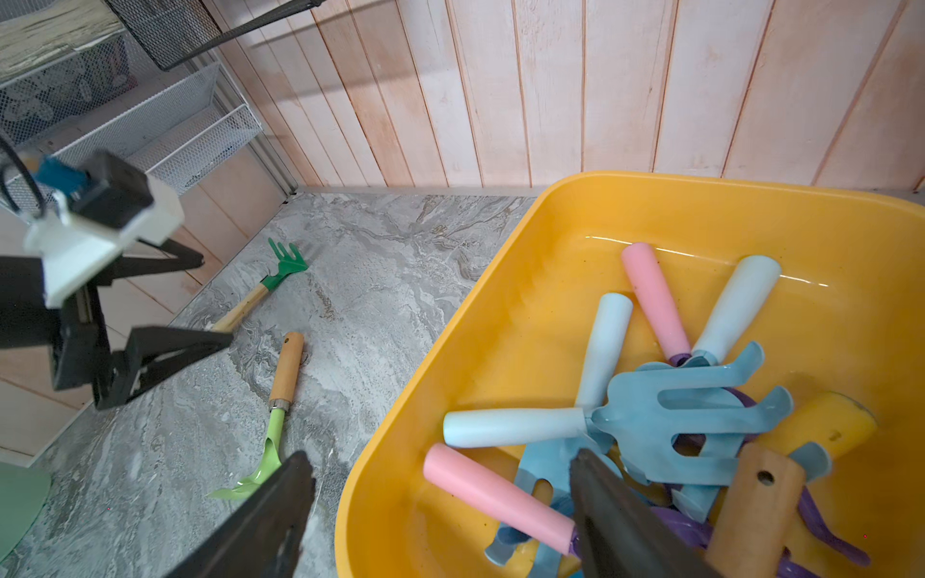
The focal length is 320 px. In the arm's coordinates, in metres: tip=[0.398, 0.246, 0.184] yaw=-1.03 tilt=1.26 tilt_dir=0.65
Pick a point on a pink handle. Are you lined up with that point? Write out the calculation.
Pink handle: at (460, 476)
Spot straight below the gripper: (529, 555)
Error right in the picture ≈ -0.036 m
Error up in the picture ≈ 0.038 m
Picture right, in the arm's axes = (cos(yaw), sin(yaw)) = (cos(-1.03), sin(-1.03)) = (0.515, -0.857)
Picture up, in the arm's axes = (-sin(yaw), cos(yaw)) = (0.857, 0.515)
Move = error right · picture right + error up · picture up = -0.036 · (0.515, -0.857) + 0.038 · (0.857, 0.515) = (0.014, 0.050) m
New position = tip + move = (0.398, 0.246) + (0.014, 0.050) = (0.412, 0.296) m
Length of the move = √(0.014² + 0.050²) = 0.052 m
Lined up (within 0.02 m)? 0.052 ≥ 0.02, so no
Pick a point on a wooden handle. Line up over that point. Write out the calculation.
Wooden handle: at (759, 508)
Spot straight below the gripper: (529, 555)
Error right in the picture ≈ 0.117 m
Error up in the picture ≈ 0.007 m
Picture right, in the arm's axes = (cos(yaw), sin(yaw)) = (cos(-1.03), sin(-1.03)) = (0.515, -0.857)
Picture up, in the arm's axes = (-sin(yaw), cos(yaw)) = (0.857, 0.515)
Move = error right · picture right + error up · picture up = 0.117 · (0.515, -0.857) + 0.007 · (0.857, 0.515) = (0.066, -0.097) m
New position = tip + move = (0.398, 0.246) + (0.066, -0.097) = (0.464, 0.149) m
Length of the move = √(0.066² + (-0.097)²) = 0.117 m
Lined up already (within 0.02 m)? 0.117 ≥ 0.02, so no
